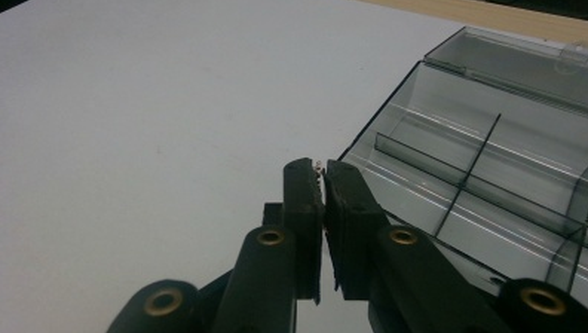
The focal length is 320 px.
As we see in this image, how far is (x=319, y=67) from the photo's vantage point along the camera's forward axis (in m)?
0.308

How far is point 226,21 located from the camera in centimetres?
37.6

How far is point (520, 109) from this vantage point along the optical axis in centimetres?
21.3

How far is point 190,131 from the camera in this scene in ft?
0.881

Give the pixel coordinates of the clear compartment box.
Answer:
(498, 138)

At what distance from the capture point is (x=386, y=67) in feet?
0.986

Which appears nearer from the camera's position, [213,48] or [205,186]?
[205,186]

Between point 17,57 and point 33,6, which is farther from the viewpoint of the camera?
point 33,6

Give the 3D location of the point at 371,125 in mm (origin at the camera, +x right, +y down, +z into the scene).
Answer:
(48, -25, 200)

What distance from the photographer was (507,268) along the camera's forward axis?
182mm

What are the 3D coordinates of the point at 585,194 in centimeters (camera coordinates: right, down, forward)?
(17.3, 1.6, 19.2)

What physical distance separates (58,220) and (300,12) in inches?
12.48

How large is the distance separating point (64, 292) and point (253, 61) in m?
0.244

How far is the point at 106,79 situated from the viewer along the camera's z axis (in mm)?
325

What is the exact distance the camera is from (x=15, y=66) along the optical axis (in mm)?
356

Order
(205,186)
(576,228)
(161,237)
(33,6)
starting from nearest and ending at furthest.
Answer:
(576,228) → (161,237) → (205,186) → (33,6)

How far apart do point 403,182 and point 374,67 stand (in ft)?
0.429

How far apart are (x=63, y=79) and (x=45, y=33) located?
12.1cm
